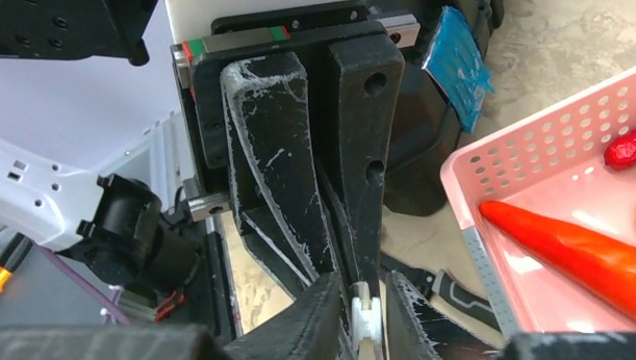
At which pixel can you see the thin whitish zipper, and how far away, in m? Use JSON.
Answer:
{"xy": [365, 317], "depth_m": 0.160}

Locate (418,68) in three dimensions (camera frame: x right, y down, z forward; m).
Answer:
(0.071, -0.078, 0.309)

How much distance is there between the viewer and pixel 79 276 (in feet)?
2.062

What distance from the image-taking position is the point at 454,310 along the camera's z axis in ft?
1.203

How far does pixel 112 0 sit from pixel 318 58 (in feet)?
0.360

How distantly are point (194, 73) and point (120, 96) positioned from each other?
2.105 feet

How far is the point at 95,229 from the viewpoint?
0.418 m

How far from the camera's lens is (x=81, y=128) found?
0.723 m

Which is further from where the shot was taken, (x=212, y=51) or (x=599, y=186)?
(x=599, y=186)

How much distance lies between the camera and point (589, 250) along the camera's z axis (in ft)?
0.983

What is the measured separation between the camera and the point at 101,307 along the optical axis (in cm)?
58.2

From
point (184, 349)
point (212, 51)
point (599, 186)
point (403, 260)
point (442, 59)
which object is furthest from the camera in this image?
point (403, 260)

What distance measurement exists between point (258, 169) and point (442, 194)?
296 millimetres

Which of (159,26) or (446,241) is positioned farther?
(159,26)

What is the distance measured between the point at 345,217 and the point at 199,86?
0.209ft

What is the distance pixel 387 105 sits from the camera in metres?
0.143

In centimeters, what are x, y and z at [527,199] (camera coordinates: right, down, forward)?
(18.3, 1.7, 37.8)

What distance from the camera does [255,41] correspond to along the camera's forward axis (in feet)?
0.425
